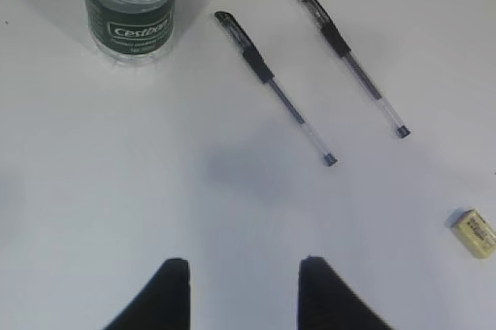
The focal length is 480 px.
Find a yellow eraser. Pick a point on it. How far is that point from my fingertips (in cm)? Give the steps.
Where the fingertips would meet: pixel (245, 292), depth ≈ 12.0 cm
Yellow eraser: pixel (479, 233), depth ≈ 36.8 cm
Ahead = object depth - fingertip depth = 36.8 - 12.0 = 24.8 cm
Right of the fingertips ≈ 18.3 cm
Down from the fingertips ≈ 1.9 cm
Straight-line distance = √(ahead² + right² + down²) = √(24.8² + 18.3² + 1.9²) = 30.9 cm
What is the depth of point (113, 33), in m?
0.308
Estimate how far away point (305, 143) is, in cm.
37.0
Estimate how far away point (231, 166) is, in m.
0.355
